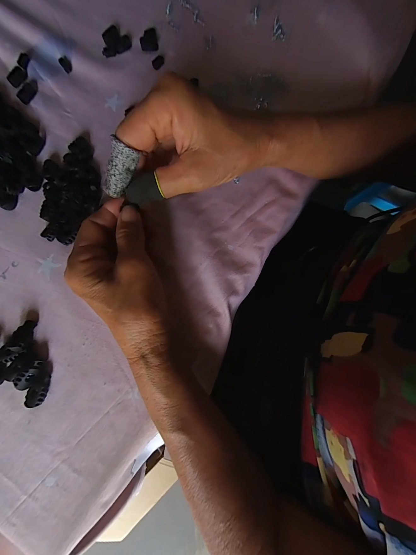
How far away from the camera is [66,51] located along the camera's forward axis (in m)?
0.276

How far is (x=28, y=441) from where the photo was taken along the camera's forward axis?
0.199m

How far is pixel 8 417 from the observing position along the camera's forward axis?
20.3cm

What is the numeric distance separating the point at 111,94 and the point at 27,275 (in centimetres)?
23.7

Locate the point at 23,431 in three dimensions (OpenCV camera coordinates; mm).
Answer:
(-168, 141, 200)

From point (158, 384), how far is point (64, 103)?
0.339 metres

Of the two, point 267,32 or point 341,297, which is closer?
point 341,297

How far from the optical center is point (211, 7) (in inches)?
11.49

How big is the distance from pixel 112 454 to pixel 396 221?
0.314m

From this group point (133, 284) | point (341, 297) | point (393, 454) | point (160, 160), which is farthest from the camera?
point (160, 160)

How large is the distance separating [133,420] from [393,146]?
1.193 feet

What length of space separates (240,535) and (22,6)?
0.614 metres

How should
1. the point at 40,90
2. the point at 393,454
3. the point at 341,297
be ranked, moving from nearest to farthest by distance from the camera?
1. the point at 393,454
2. the point at 341,297
3. the point at 40,90

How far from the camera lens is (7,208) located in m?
0.240

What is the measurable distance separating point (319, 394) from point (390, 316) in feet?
0.240

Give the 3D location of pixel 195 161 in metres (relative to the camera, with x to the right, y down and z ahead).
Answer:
(-0.009, -0.087, 0.165)

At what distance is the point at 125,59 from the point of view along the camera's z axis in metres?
0.279

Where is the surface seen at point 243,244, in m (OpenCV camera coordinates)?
(0.038, -0.035, 0.236)

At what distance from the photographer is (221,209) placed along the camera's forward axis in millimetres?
246

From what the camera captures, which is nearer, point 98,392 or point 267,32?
point 98,392

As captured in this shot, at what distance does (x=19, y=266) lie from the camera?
0.754ft

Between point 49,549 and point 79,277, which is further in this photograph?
point 49,549

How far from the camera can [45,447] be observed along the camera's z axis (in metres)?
0.198
